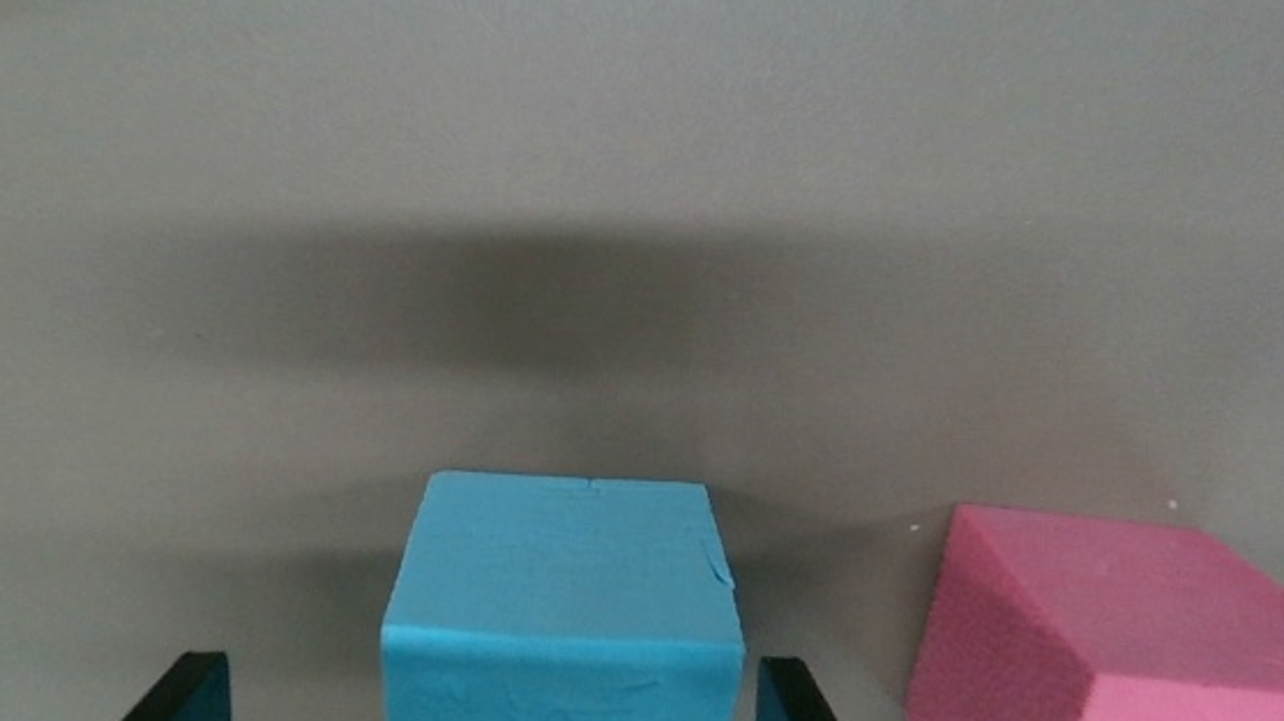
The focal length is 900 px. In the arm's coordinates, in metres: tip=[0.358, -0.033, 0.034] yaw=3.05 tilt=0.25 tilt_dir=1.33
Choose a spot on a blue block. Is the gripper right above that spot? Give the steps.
Blue block: pixel (565, 676)
Going straight down, the gripper lands at: (497, 677)
Offset right in the image ≈ 0.014 m
Offset up in the image ≈ 0.011 m
Image right, in the arm's axes = (cos(yaw), sin(yaw)) = (cos(3.05), sin(3.05)) = (-0.996, 0.091)
Image up, in the arm's axes = (-sin(yaw), cos(yaw)) = (-0.091, -0.996)
Move = offset right × image right + offset up × image up = 0.014 × (-0.996, 0.091) + 0.011 × (-0.091, -0.996) = (-0.015, -0.010) m
Target = tip + move = (0.358, -0.033) + (-0.015, -0.010) = (0.343, -0.043) m
Distance to move = √((-0.015)² + (-0.010)²) = 0.018 m
Lined up (within 0.02 m)? 0.018 < 0.02, so yes
